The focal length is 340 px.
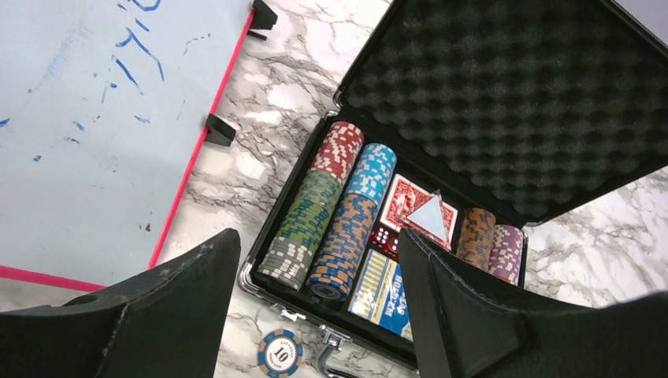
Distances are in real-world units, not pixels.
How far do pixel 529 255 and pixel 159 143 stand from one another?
1.537ft

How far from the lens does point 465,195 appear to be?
39.8 cm

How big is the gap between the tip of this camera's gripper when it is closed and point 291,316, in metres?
0.16

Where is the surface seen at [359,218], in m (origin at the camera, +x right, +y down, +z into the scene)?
(0.021, 0.024, 0.324)

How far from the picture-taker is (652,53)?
0.864ft

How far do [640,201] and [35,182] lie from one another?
2.812 feet

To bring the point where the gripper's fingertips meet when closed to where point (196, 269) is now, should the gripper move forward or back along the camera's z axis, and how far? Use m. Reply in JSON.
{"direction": "back", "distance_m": 0.050}

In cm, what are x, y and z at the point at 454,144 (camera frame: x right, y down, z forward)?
(13.0, -5.4, 37.9)

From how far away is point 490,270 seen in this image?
383 mm

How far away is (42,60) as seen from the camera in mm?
191

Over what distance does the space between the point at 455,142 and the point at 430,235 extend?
106mm

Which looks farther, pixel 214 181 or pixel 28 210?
pixel 214 181

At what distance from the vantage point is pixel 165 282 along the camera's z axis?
8.6 cm

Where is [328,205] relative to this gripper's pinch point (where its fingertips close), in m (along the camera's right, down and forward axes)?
(-0.001, -0.008, 0.168)

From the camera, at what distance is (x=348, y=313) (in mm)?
309

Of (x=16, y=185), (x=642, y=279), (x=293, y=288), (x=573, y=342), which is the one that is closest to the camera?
(x=573, y=342)

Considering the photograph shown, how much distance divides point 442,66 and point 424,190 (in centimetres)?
13.9

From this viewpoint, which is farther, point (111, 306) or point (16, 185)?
point (16, 185)

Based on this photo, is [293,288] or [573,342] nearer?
[573,342]

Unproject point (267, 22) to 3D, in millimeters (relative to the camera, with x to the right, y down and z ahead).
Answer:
(-78, -191, 379)

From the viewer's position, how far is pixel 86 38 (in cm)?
21.2

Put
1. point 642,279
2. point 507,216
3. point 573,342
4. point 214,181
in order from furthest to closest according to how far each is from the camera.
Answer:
point 642,279
point 507,216
point 214,181
point 573,342

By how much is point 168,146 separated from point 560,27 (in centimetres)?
32.9

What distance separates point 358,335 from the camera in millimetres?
299

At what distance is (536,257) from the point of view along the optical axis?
0.47 m

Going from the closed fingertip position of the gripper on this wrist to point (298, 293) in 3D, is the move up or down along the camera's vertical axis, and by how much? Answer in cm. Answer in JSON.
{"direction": "down", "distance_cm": 6.4}

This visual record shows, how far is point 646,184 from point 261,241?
76.5cm
